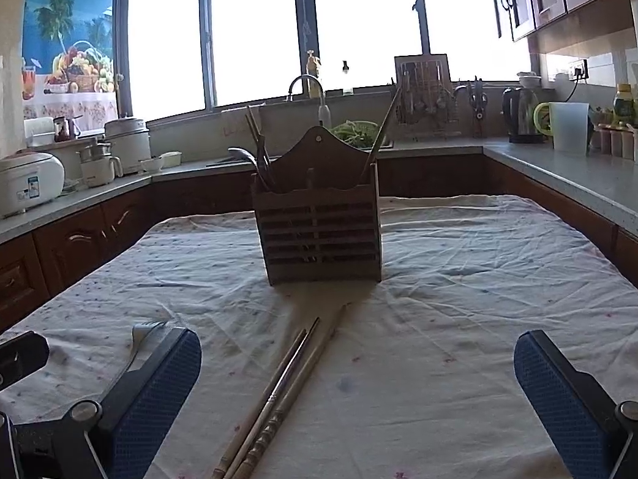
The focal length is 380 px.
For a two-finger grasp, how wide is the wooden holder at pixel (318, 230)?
around 0.145 m

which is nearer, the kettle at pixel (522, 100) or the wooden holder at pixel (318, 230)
the wooden holder

